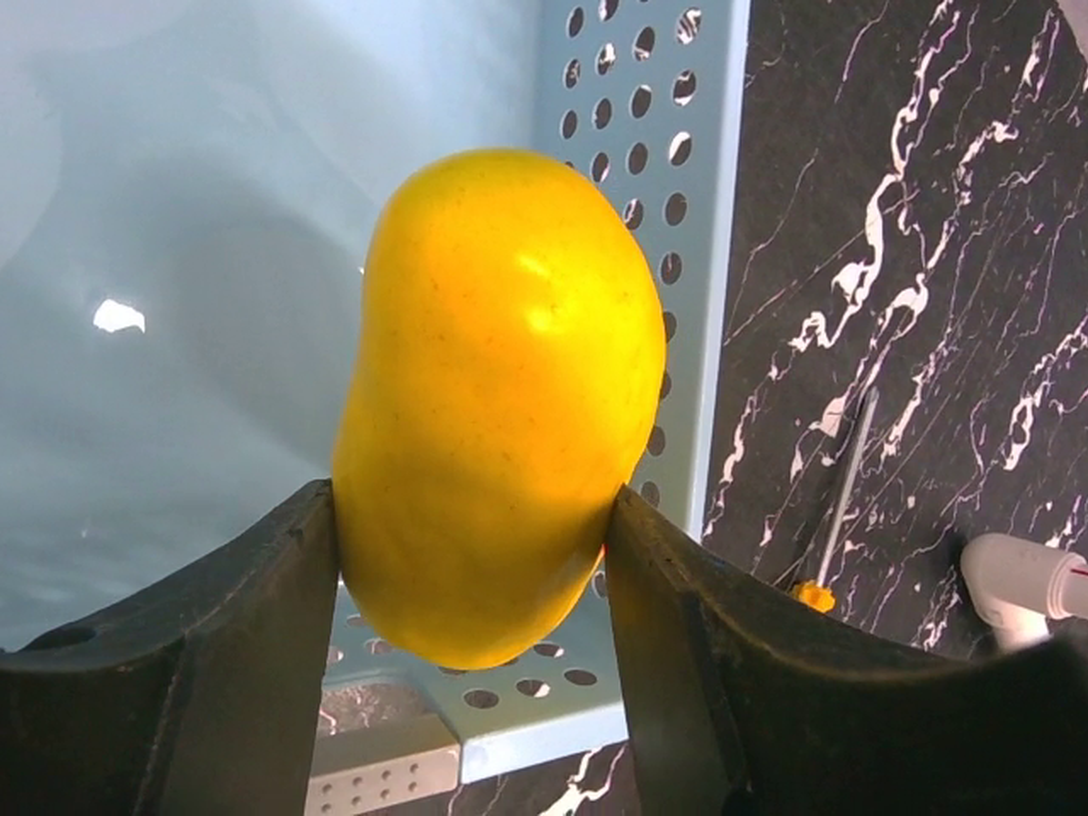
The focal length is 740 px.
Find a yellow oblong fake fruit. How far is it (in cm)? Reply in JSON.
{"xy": [498, 415], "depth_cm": 11.3}
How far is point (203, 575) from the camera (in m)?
0.096
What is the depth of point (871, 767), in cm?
5.2
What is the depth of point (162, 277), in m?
0.194
